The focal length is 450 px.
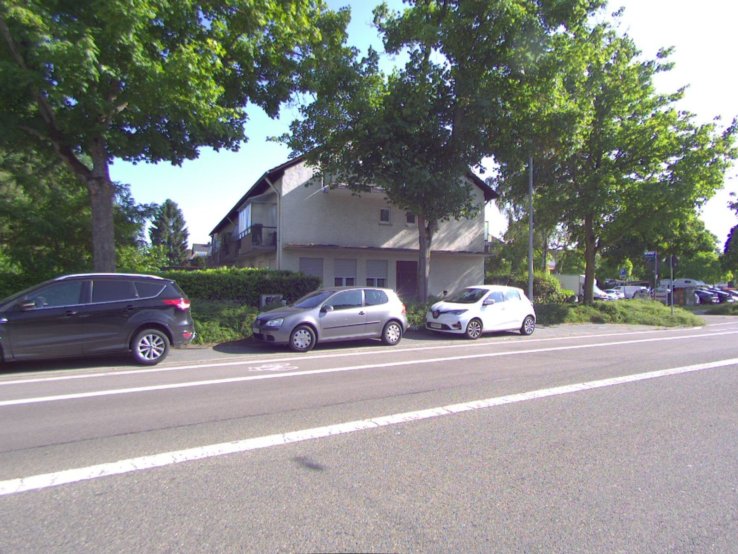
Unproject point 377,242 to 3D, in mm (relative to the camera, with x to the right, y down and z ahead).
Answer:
(426, -1781, 24096)

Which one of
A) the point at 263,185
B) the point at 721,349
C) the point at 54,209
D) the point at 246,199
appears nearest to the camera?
the point at 721,349

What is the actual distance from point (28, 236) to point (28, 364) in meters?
8.35

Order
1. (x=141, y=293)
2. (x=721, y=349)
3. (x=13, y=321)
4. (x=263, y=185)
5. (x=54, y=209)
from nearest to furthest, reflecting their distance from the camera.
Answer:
(x=13, y=321) < (x=141, y=293) < (x=721, y=349) < (x=54, y=209) < (x=263, y=185)

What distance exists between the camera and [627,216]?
22353 millimetres

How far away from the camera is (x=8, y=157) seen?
22.4 metres

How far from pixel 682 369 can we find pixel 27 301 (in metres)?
11.3

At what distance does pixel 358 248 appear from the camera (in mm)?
23632

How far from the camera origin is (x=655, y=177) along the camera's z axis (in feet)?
66.6

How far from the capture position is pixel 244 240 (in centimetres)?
2306

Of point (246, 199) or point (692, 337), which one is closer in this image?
point (692, 337)

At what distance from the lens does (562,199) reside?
20966mm

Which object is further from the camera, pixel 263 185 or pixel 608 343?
pixel 263 185

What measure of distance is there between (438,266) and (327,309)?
15553mm

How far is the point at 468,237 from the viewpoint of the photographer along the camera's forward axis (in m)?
26.5

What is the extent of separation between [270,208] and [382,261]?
6.68 metres

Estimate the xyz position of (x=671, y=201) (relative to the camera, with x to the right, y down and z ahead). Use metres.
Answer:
(13.92, -3.35, 21.48)

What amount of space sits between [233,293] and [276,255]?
624cm

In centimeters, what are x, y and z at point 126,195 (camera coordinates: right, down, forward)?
(-839, -272, 1543)

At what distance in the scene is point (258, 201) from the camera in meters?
26.3

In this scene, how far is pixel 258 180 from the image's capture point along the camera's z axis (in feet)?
77.5

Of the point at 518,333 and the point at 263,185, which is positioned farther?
the point at 263,185

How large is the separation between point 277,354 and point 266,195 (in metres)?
16.6
